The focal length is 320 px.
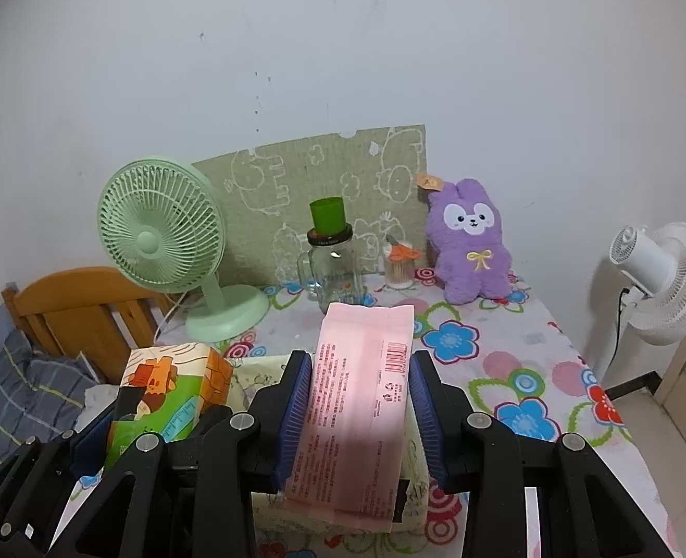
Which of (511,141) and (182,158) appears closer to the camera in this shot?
(511,141)

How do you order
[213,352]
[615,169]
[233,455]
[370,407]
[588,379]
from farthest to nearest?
[615,169] > [588,379] > [213,352] > [370,407] > [233,455]

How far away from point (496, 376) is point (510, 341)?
0.076m

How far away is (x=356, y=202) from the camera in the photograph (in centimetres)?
59.4

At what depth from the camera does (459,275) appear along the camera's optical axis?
49.3 cm

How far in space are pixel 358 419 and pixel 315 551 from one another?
219 millimetres

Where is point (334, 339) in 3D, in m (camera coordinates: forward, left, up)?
(0.130, 0.003, -0.025)

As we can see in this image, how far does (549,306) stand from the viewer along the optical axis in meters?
0.681

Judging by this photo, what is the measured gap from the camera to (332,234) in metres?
0.479

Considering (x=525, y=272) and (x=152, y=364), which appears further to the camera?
(x=525, y=272)

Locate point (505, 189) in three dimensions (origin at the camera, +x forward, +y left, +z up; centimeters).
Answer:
(56.0, -32.0, 17.9)

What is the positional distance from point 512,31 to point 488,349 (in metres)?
0.579

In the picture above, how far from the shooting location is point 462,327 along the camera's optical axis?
45.5 centimetres

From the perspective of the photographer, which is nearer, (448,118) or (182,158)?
(448,118)

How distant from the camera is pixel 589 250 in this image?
0.606 meters

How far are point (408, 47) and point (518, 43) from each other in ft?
0.730

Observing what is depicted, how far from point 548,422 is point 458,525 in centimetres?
15.6

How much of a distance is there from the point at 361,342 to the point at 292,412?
0.046 metres

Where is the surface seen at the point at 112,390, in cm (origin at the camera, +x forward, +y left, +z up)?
(53.1, 50.0, -23.8)

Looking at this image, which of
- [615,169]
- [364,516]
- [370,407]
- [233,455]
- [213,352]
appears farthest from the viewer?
[615,169]

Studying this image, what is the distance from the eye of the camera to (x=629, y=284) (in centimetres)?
49.1

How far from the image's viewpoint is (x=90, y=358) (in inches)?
31.37

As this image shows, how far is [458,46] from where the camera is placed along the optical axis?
0.439 metres
